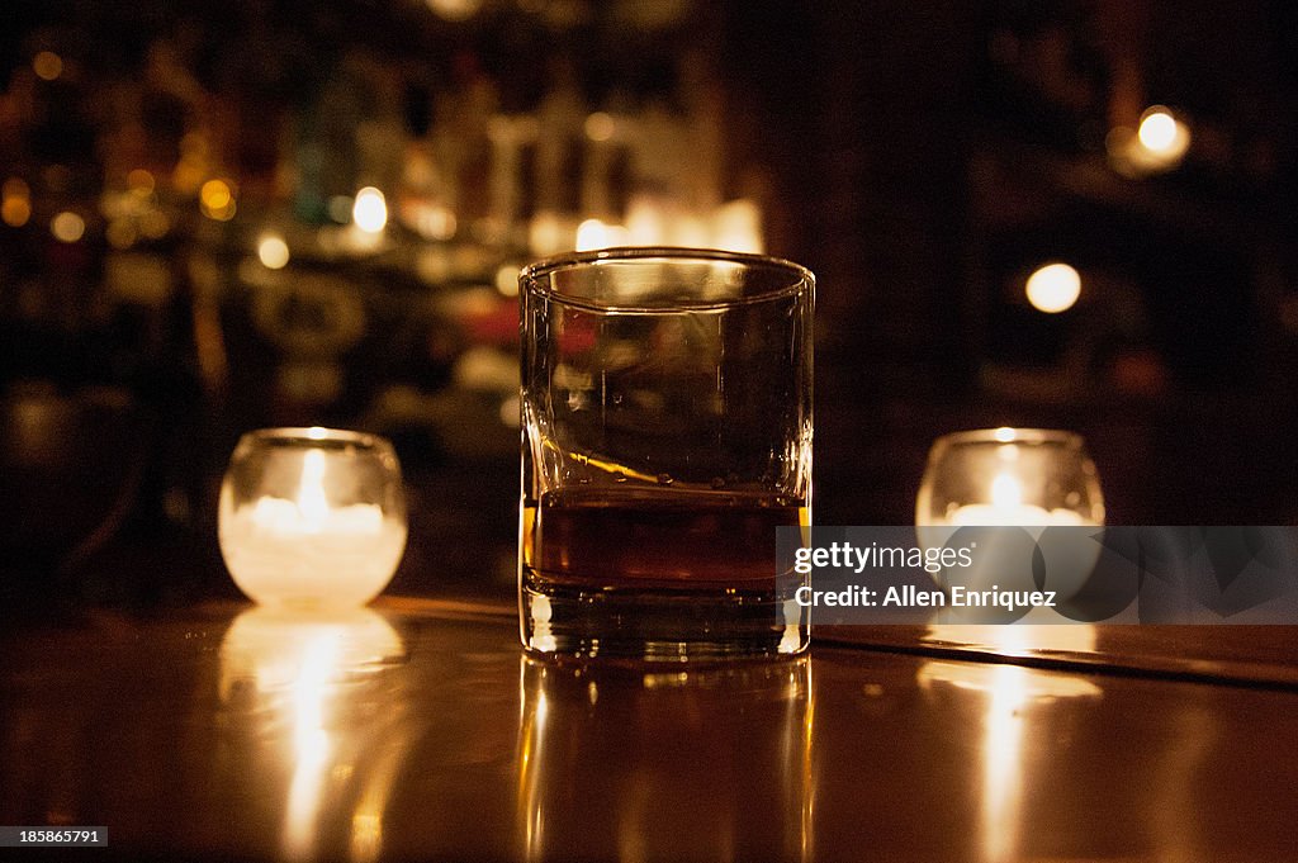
> How wide is the candle flame at (313, 492) where the fingers would close on it?
9 millimeters
> How big is the whiskey glass at (663, 454) along its longest side?
107 millimeters
> Estimate depth: the glass base at (659, 625).
413 millimeters
> Range to the glass rim at (663, 254)?
430 millimeters
> In the real world, how long is the candle flame at (313, 492)?
28 millimeters
> Confirm or deny: the whiskey glass at (663, 454) is wider than 200 millimeters. Reply YES or NO.
NO
> I need the length of the glass base at (659, 625).
75 millimeters
> Set the gripper width for the white candle holder at (1014, 499): how wide is it?
75 millimeters
